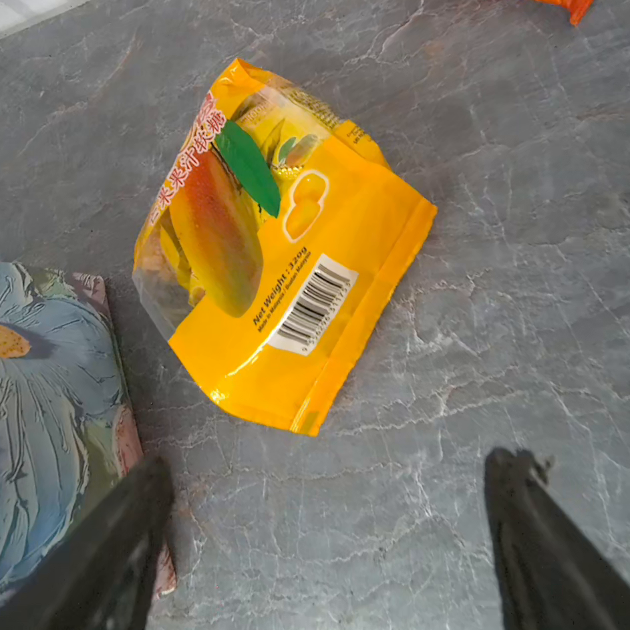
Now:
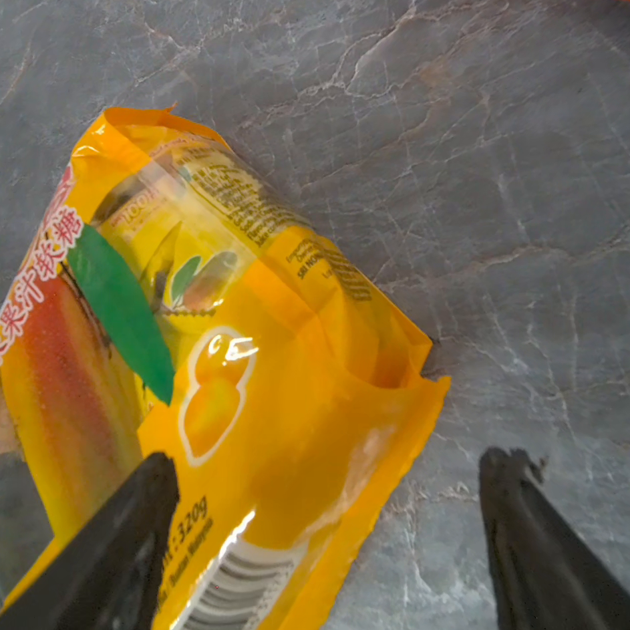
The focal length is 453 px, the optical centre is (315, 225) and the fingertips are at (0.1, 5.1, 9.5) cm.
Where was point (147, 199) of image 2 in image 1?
[263, 107]
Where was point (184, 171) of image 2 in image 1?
[285, 92]
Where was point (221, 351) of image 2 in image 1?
[309, 185]
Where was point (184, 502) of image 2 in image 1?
[289, 257]
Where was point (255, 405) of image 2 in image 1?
[329, 210]
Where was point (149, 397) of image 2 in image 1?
[264, 215]
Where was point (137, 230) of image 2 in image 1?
[257, 124]
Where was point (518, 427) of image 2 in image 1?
[476, 245]
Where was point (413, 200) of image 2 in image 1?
[418, 123]
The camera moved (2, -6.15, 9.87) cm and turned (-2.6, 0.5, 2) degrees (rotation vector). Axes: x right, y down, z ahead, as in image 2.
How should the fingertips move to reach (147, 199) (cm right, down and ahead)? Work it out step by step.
Match in image 1: (263, 107)
Lens distortion: small, but non-square pixels can throw off triangulation
Depth by eye: about 13.9 cm
Right of the camera = (x - centre x) * depth / focal length = (147 - 315) * 13.9 / 453 = -5.2 cm
Down from the camera = (y - centre y) * depth / focal length = (199 - 225) * 13.9 / 453 = -0.8 cm
From the fingertips = (right, down, depth) - fingertips = (-5.2, -0.8, 13.9) - (0.1, 5.1, 9.5) = (-5.3, -5.9, 4.4) cm
Between the fingers? no
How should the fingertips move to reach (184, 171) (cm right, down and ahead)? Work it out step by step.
Match in image 1: (285, 92)
Lens distortion: small, but non-square pixels can throw off triangulation
Depth by eye: about 14.3 cm
Right of the camera = (x - centre x) * depth / focal length = (184 - 315) * 14.3 / 453 = -4.1 cm
Down from the camera = (y - centre y) * depth / focal length = (171 - 225) * 14.3 / 453 = -1.7 cm
From the fingertips = (right, down, depth) - fingertips = (-4.1, -1.7, 14.3) - (0.1, 5.1, 9.5) = (-4.2, -6.8, 4.8) cm
Between the fingers? no
